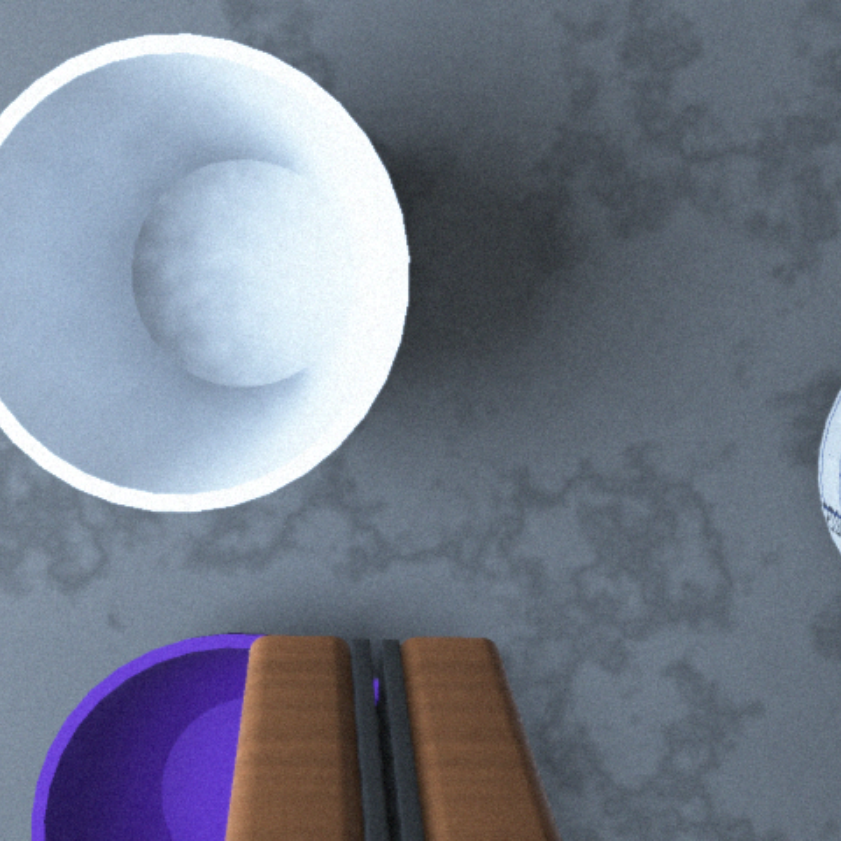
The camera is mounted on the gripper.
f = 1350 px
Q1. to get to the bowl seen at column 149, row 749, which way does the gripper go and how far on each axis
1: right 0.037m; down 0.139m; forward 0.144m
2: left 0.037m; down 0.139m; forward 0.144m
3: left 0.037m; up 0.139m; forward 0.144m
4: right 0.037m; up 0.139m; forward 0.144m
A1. 2

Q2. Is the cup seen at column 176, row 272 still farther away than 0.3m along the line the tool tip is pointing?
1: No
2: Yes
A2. 1

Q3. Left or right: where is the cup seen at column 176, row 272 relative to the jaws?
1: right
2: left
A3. 2

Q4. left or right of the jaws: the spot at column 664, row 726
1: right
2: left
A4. 1

